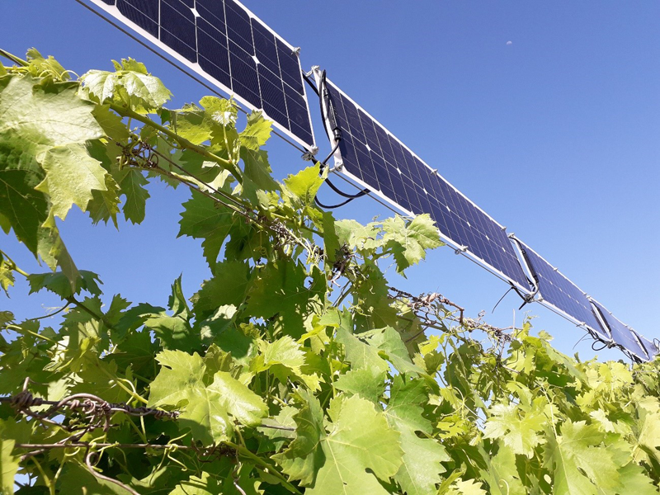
**Question:** Camera-wise, the photovoltaic cell @ [417, 186] or the green vine leaf @ [204, 397], which is closer?
**Answer:** the green vine leaf

